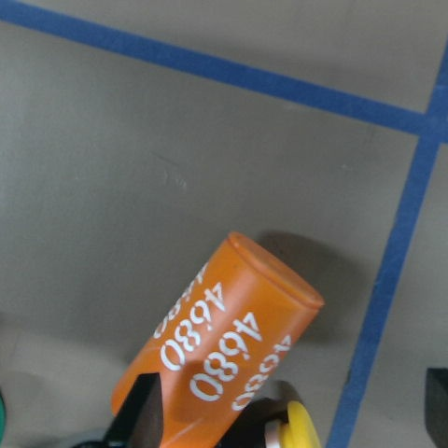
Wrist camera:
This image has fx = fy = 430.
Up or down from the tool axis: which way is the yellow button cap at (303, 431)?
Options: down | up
down
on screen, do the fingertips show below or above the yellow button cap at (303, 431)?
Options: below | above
above
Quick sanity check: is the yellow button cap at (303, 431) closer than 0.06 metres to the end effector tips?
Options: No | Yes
Yes
